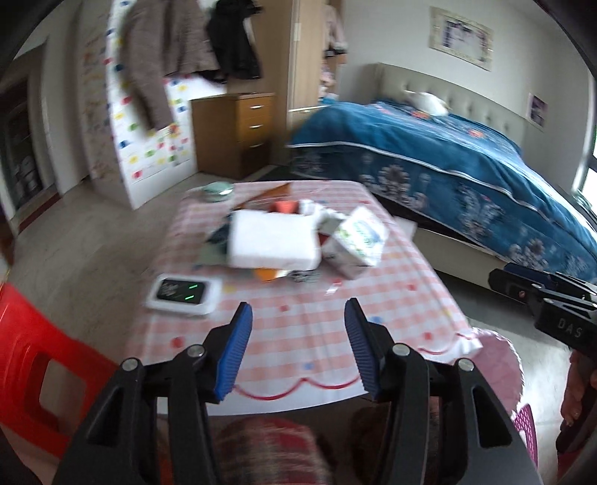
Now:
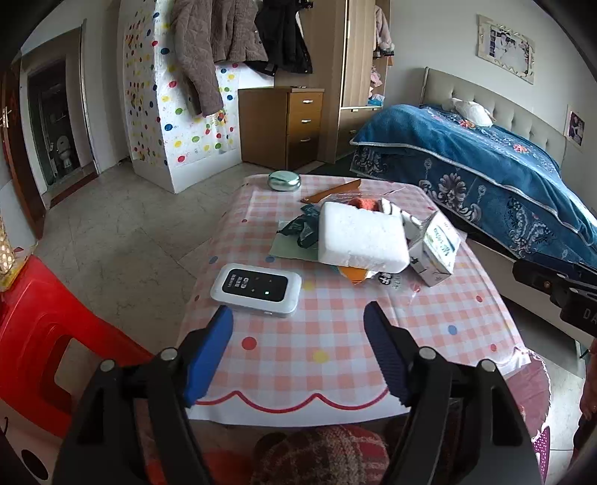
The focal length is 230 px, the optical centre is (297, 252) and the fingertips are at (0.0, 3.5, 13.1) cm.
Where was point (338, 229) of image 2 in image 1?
[246, 235]
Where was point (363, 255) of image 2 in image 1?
[270, 256]
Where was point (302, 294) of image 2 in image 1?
[223, 296]
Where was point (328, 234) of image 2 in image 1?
[235, 240]
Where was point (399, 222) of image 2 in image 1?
[312, 222]
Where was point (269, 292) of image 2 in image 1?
[193, 296]
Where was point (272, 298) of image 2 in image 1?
[194, 301]
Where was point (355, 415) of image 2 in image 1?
[269, 406]
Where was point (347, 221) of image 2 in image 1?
[255, 226]
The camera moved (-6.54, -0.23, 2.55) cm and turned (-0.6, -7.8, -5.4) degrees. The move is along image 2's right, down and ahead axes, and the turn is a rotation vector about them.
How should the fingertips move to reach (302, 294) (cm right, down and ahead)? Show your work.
Same point in image 1: (223, 296)
Lens distortion: too large to triangulate
Depth ~ 26.2 cm
Right of the camera = (x - centre x) * depth / focal length = (302 - 297) * 26.2 / 230 = 0.6 cm
Down from the camera = (y - centre y) * depth / focal length = (294 - 252) * 26.2 / 230 = 4.8 cm
Offset = (right, down, depth) - fingertips = (0.6, 4.8, 26.2) - (0.0, 3.5, 13.1) = (0.6, 1.3, 13.1) cm
Is that point where the fingertips would close? no
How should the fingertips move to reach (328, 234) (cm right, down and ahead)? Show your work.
Same point in image 1: (235, 240)
Lens distortion: small
With the camera's turn undone = (235, 240) rotated by (0.6, 7.8, 5.4) degrees = (269, 234)
Disparity in x = 269 - 328 = -59 px
Pixels from centre = 269 - 297 = -28 px
Depth = (focal length * move right - pixels from centre * move ahead) / disparity = (230 * (-6.54) - (-28) * 2.55) / (-59) = (-1504.2 - (-71.4)) / (-59) = -1432.8 / (-59) = 24.3 cm
Right of the camera = (x - centre x) * depth / focal length = (328 - 297) * 24.3 / 230 = 3.3 cm
Down from the camera = (y - centre y) * depth / focal length = (234 - 252) * 24.3 / 230 = -1.9 cm
Offset = (right, down, depth) - fingertips = (3.3, -1.9, 24.3) - (0.0, 3.5, 13.1) = (3.3, -5.4, 11.2) cm
Is that point where the fingertips would close? no
